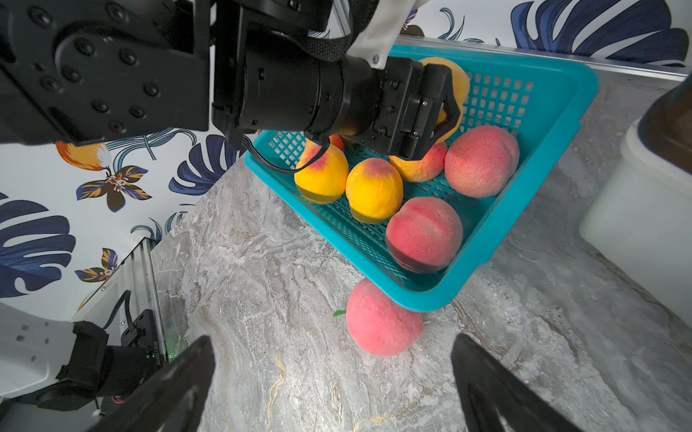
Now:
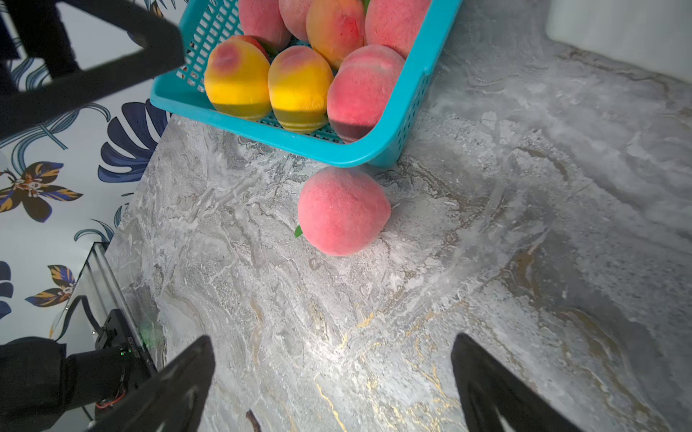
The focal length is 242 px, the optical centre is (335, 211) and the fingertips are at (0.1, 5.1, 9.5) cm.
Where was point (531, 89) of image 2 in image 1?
[559, 270]
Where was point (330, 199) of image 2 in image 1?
[379, 313]
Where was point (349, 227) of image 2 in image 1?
[389, 341]
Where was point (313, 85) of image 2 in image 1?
[383, 200]
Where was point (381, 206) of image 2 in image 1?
[417, 328]
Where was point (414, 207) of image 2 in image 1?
[442, 330]
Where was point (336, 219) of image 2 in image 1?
[380, 331]
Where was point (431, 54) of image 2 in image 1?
[490, 250]
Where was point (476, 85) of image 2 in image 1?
[514, 246]
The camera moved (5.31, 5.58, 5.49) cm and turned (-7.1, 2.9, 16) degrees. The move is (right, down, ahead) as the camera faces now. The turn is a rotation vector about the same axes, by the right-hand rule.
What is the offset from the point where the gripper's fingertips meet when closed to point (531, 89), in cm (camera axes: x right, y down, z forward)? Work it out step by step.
Same point in image 1: (559, 270)
Lens distortion: small, but non-square pixels can throw off triangulation
Estimated depth ≈ 19.8 cm
Right of the camera ≈ 16.1 cm
Down from the camera ≈ -9.3 cm
Offset = (right, down, depth) - fingertips = (16.1, -9.3, 19.8) - (0.1, 5.1, 9.5) = (16.0, -14.4, 10.3) cm
Between the fingers? no
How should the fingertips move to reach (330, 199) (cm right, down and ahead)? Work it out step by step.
Same point in image 1: (379, 313)
Lens distortion: small, but non-square pixels can throw off triangulation
Estimated depth ≈ 18.4 cm
Right of the camera = (x - centre x) * depth / focal length = (330 - 335) * 18.4 / 242 = -0.4 cm
Down from the camera = (y - centre y) * depth / focal length = (199 - 211) * 18.4 / 242 = -0.9 cm
Offset = (right, down, depth) - fingertips = (-0.4, -0.9, 18.4) - (0.1, 5.1, 9.5) = (-0.5, -6.0, 8.9) cm
Between the fingers? no
